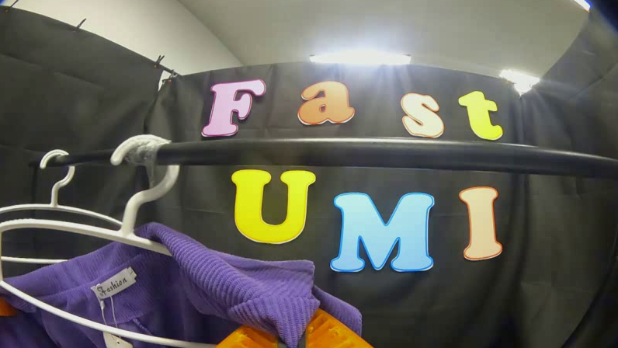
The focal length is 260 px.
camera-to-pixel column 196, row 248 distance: 12.7 cm
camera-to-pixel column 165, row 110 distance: 107.7 cm
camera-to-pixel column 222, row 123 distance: 103.6 cm
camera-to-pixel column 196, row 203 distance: 92.8 cm
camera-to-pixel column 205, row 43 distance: 196.4 cm
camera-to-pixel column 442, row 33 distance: 200.6 cm
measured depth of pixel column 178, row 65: 156.3 cm
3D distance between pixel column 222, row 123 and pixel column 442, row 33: 257.8 cm
